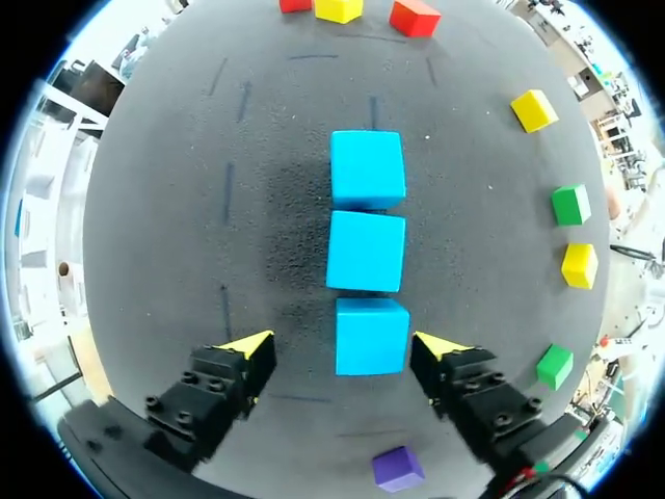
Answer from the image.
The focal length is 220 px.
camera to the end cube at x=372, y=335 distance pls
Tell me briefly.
Roughly 3.2 inches from the viewpoint.

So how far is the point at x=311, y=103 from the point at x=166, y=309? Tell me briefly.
approx 6.4 inches

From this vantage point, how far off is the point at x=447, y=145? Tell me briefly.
Close to 4.4 inches.

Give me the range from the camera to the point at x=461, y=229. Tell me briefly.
Roughly 4.5 inches from the viewpoint.

